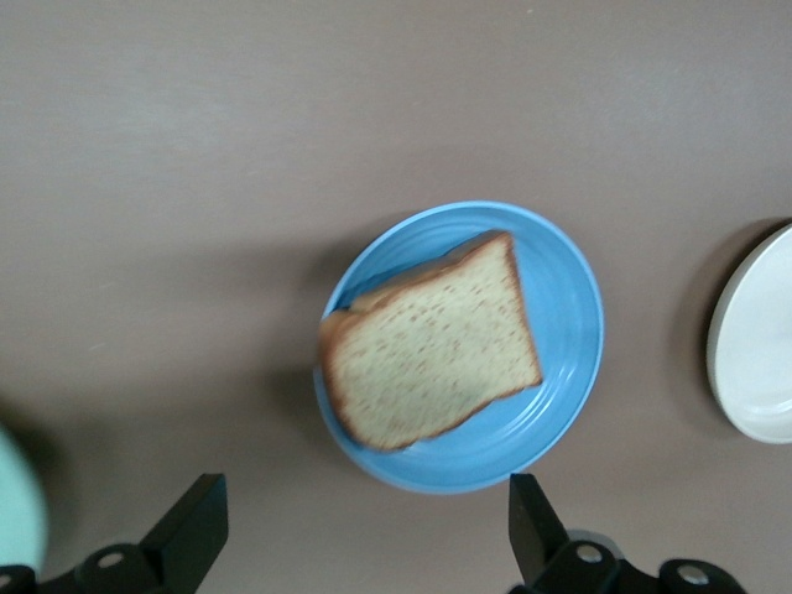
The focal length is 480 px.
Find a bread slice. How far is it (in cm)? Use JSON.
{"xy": [436, 345], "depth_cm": 29.4}
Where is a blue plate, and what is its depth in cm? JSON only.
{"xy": [504, 438], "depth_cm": 34.8}
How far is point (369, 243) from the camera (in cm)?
30.2
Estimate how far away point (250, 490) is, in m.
0.321
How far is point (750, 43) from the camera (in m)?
0.342
